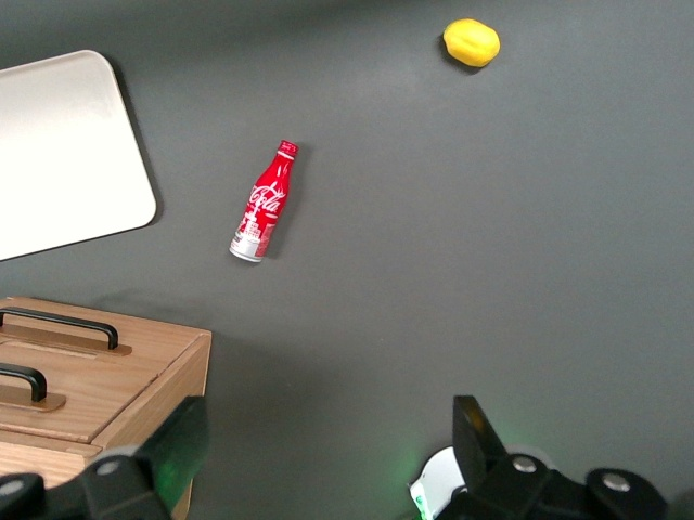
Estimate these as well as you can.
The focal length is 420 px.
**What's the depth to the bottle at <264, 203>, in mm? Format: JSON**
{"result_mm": 604}

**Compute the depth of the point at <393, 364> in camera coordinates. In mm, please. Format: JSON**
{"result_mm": 690}

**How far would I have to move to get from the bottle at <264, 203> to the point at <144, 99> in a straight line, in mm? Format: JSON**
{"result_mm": 241}

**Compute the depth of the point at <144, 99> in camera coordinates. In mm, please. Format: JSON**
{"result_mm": 618}

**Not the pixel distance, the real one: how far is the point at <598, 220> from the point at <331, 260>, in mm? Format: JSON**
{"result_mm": 423}

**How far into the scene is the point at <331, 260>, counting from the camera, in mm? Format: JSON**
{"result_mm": 658}

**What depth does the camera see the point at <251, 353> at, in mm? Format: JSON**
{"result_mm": 684}

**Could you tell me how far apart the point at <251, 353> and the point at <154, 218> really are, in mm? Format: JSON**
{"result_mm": 263}

